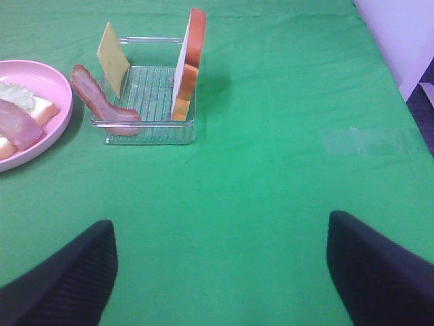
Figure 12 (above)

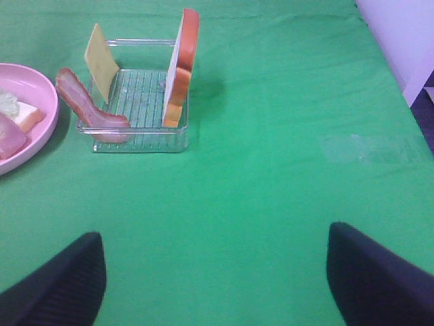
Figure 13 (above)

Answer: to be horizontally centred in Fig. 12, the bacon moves right.
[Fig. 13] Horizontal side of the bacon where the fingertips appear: right
